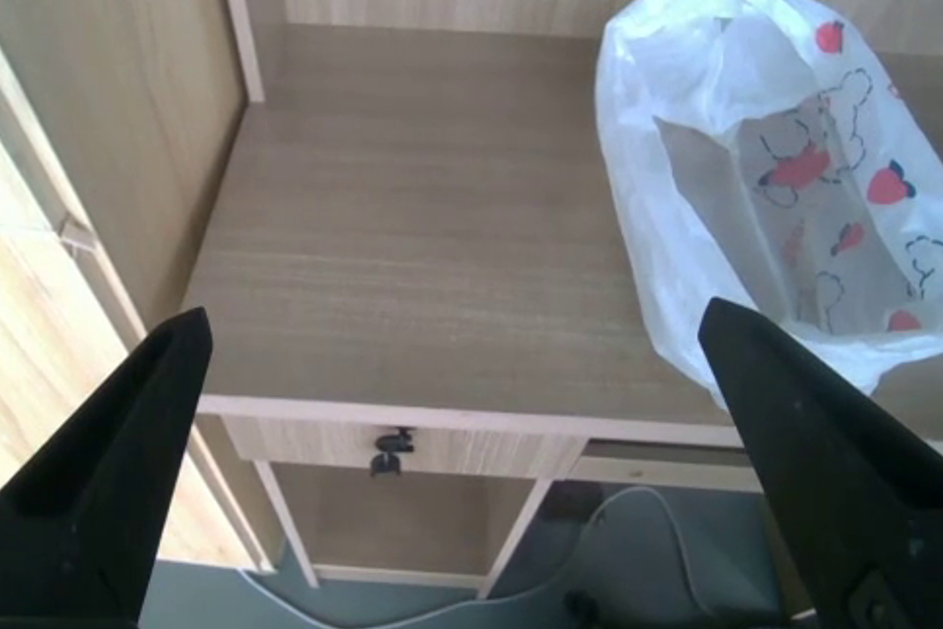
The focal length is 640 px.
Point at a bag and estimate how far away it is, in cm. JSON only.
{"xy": [790, 203], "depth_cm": 50.8}
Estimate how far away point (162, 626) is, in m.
0.991
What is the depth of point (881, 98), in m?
0.423
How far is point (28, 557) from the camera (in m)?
0.076
